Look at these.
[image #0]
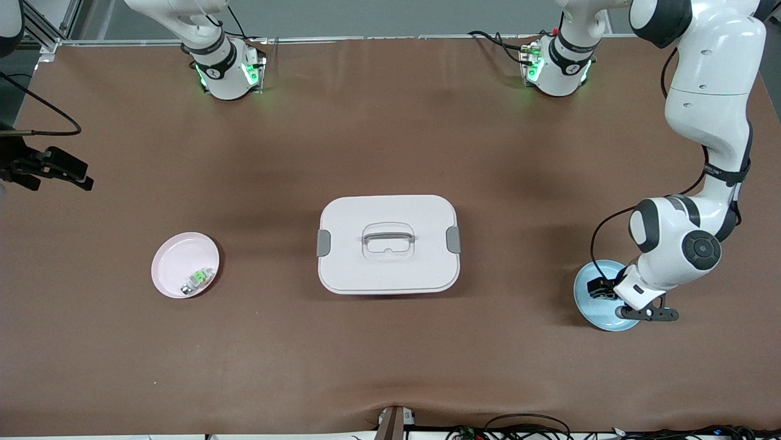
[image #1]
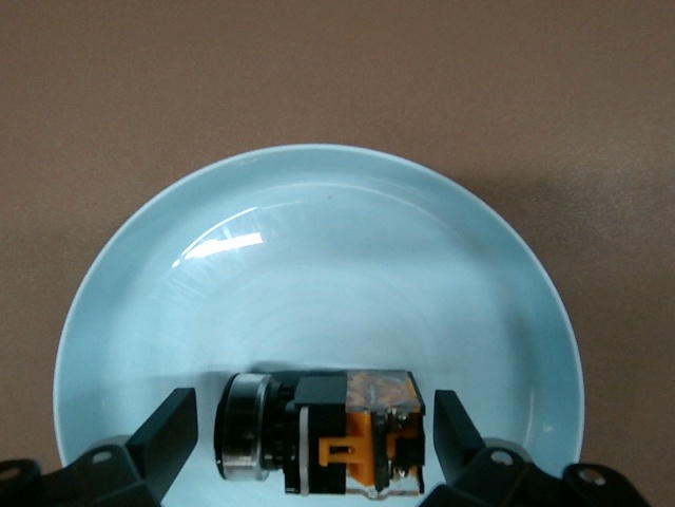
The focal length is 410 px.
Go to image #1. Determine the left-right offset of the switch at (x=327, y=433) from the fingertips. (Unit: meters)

0.006 m to the right.

